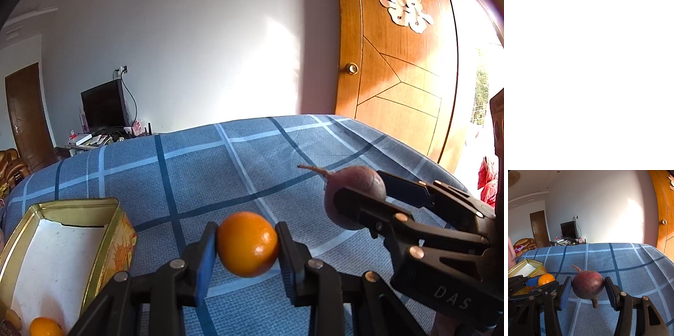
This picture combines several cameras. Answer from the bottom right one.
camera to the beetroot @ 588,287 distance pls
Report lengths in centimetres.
10.1 centimetres
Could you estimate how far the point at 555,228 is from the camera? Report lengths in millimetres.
2971 millimetres
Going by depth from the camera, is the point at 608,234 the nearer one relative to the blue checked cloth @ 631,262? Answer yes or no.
no
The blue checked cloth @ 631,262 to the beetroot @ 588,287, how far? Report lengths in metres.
0.212 metres
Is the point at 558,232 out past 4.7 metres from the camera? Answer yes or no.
no
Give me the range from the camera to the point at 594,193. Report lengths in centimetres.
113.8 centimetres
